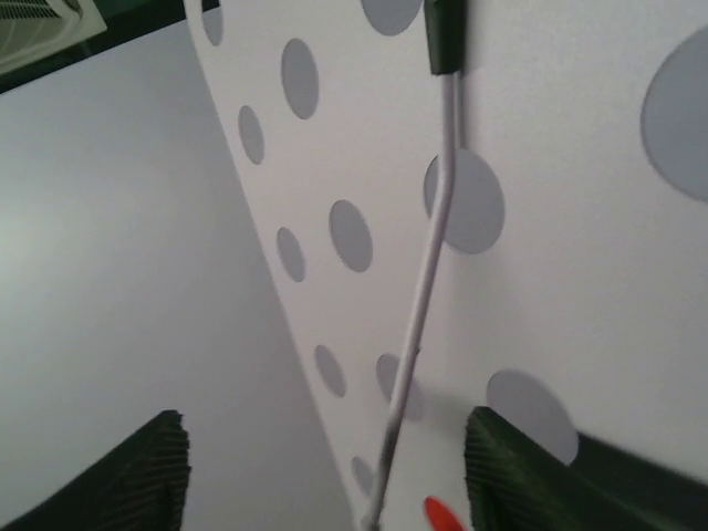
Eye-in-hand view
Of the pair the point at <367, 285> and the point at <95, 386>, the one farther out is the point at <95, 386>.
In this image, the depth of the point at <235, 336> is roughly 23 inches.
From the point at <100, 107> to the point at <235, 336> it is 13 inches.
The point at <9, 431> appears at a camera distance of 21 inches.
